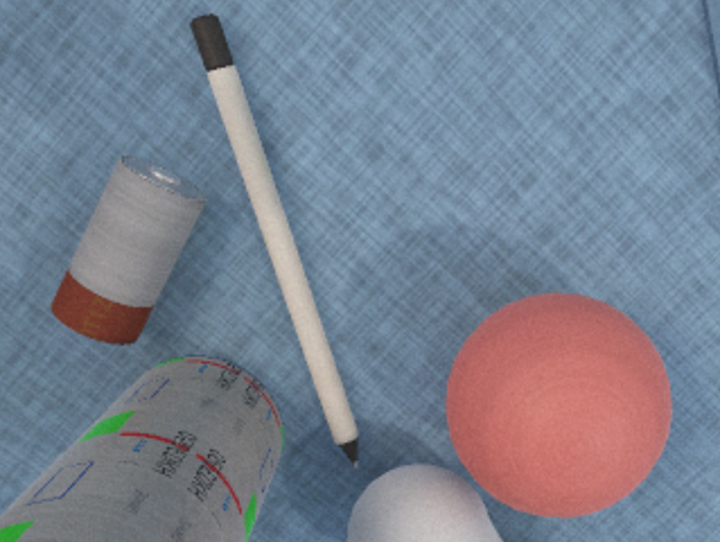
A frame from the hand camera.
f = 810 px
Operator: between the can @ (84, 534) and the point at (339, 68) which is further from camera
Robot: point at (339, 68)
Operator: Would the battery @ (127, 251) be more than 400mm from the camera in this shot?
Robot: No.
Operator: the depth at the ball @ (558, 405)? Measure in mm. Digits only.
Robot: 203
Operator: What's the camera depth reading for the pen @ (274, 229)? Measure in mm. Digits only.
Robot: 256
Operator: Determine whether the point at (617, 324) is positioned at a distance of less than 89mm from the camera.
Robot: No.
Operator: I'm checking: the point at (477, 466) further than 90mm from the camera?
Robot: Yes.
